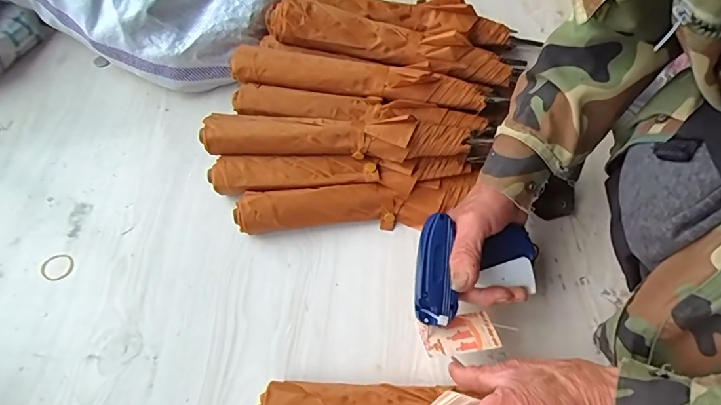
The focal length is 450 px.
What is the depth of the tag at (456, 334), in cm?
42.4
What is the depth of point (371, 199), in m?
0.496
